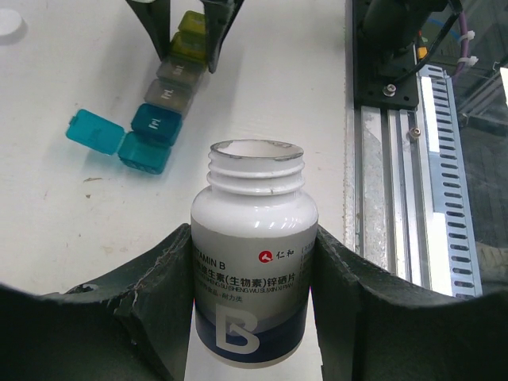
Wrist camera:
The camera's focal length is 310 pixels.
For the teal lid at x=90, y=130, the width is 26 mm.
From the viewpoint of this photo, the teal lid at x=90, y=130 is 249 mm away.
The white bottle at x=255, y=225 and the teal lid at x=90, y=130 are 206 mm apart.
